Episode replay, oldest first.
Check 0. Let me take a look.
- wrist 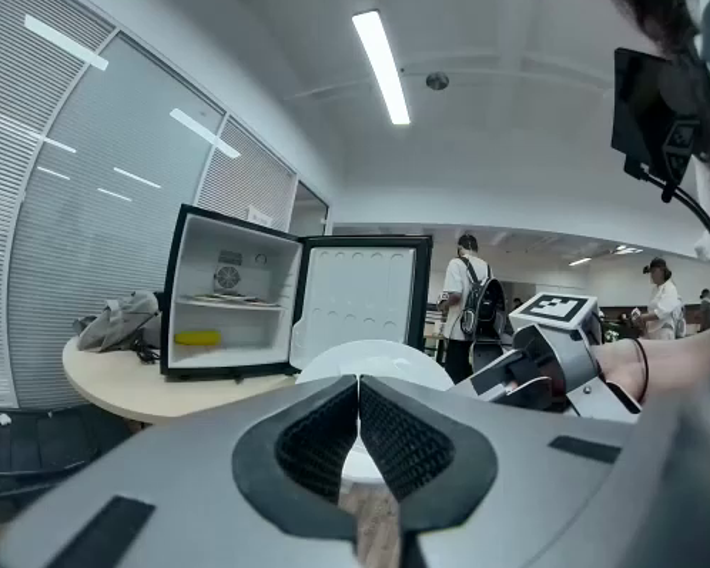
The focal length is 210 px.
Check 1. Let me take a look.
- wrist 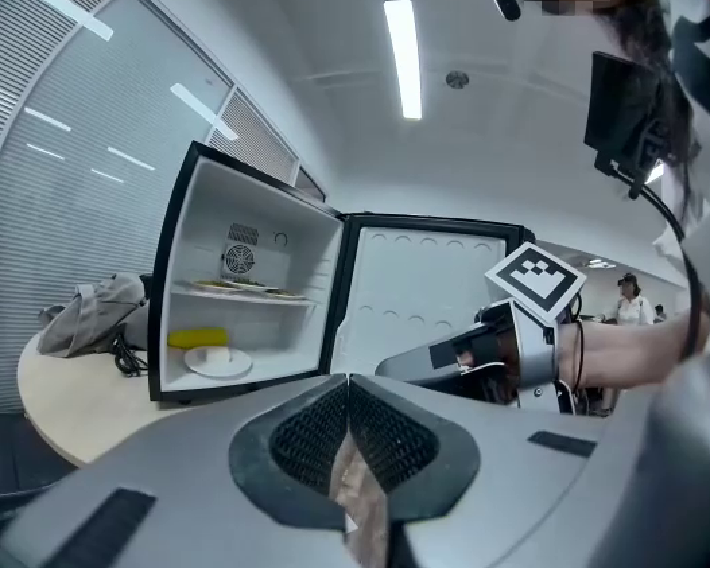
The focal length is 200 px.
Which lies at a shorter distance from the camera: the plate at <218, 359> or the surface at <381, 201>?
the plate at <218, 359>
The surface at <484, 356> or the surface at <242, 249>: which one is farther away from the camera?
the surface at <242, 249>
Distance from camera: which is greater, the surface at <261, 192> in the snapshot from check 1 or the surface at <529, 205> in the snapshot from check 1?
the surface at <529, 205> in the snapshot from check 1
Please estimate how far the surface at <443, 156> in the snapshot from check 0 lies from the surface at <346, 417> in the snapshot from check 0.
347 centimetres
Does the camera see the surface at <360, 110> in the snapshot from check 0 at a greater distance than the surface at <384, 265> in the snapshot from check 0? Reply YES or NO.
YES
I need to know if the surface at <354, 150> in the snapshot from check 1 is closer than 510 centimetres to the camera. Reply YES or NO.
YES
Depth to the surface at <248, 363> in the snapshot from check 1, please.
43 centimetres
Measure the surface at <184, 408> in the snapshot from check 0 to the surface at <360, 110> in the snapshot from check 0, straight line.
345 centimetres
